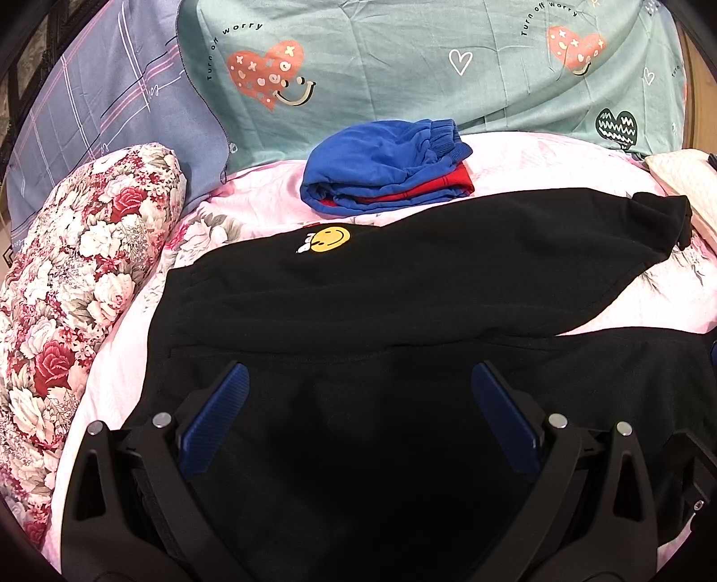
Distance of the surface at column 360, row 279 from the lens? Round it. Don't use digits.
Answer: Twenty-three centimetres
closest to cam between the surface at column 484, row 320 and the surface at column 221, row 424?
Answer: The surface at column 221, row 424
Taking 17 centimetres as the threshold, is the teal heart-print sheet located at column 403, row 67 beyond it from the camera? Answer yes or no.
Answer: Yes
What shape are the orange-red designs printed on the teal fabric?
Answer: Heart shapes
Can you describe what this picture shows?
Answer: A black garment is spread out on a pink floral bed in front of a dark gripper, with a folded blue and red cloth behind it and patterned fabrics around it.
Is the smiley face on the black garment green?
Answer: No, it's yellow.
